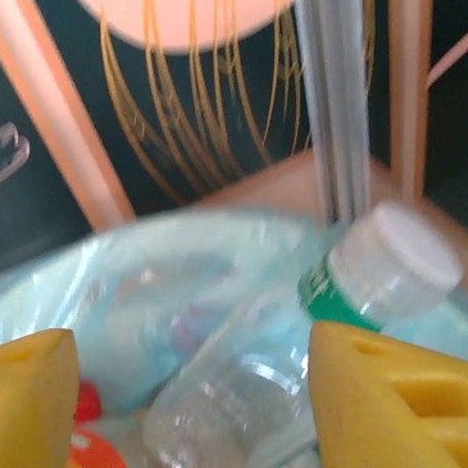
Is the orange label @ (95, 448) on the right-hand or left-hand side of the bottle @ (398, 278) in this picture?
left

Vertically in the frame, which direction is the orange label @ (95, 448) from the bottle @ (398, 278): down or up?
down

